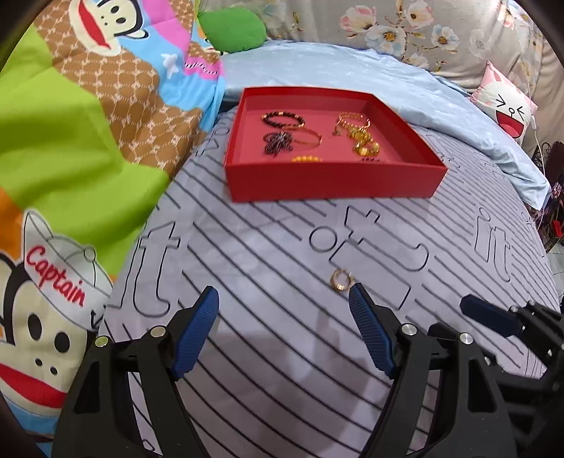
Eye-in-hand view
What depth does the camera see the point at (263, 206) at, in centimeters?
Approximately 21.3 centimeters.

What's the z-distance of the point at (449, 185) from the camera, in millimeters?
246 millimeters.

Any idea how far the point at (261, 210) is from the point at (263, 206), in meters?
Somewhere around 0.005 meters.

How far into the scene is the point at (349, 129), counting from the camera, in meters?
Maybe 0.313 meters.

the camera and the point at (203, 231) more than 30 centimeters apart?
No

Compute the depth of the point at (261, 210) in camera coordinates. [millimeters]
The depth is 210 millimeters.

